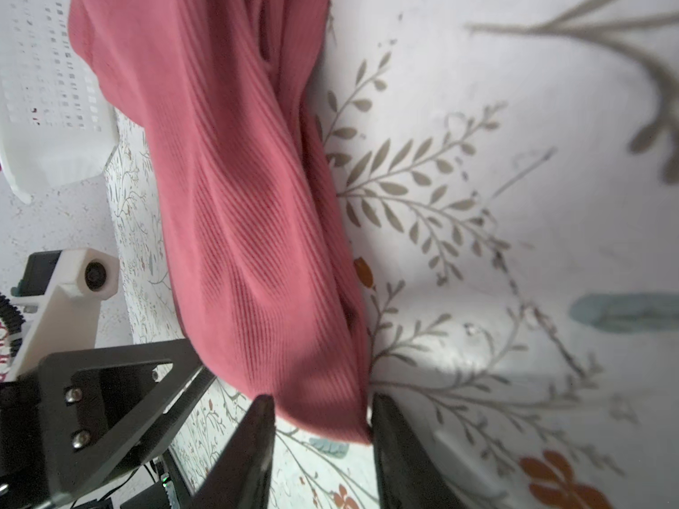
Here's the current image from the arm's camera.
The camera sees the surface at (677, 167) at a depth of 47 mm.
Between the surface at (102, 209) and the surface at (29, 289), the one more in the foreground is the surface at (29, 289).
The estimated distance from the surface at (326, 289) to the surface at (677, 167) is 72 mm.
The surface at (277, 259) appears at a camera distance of 94 mm.
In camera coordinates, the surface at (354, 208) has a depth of 95 mm.
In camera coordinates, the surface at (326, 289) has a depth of 89 mm.
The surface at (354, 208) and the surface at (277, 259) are 28 mm apart.
